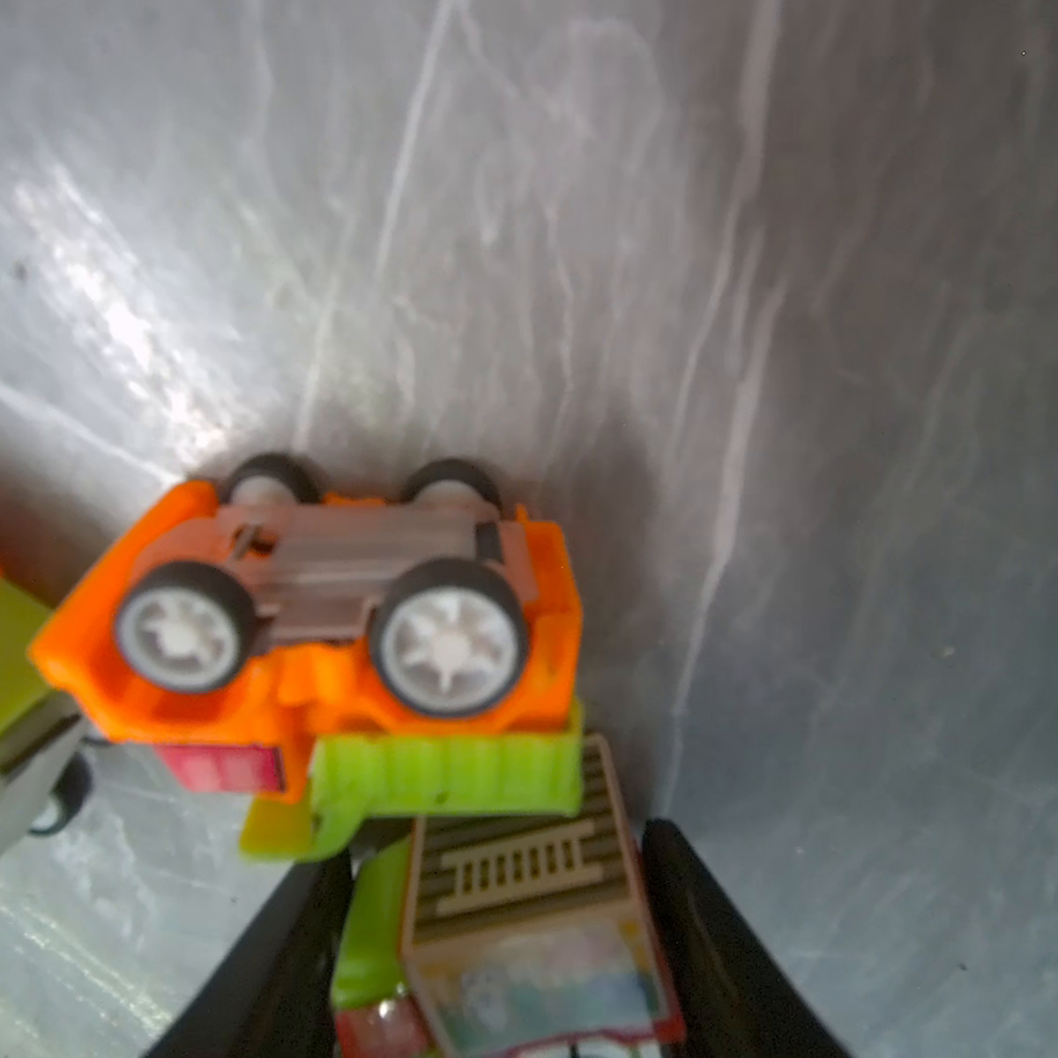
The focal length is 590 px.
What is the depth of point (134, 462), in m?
0.073
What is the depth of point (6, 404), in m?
0.070
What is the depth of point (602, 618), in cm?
8.4
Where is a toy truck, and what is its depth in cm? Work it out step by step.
Pixel: (286, 633)
Edges: (31, 655), (577, 658)
Span in pixels = √((577 - 31)² + (658 - 655)²) = 546 px
Real span ≈ 4.7 cm
Depth = focal length · real span / span in pixels = 590 · 4.7 / 546 = 5.1 cm
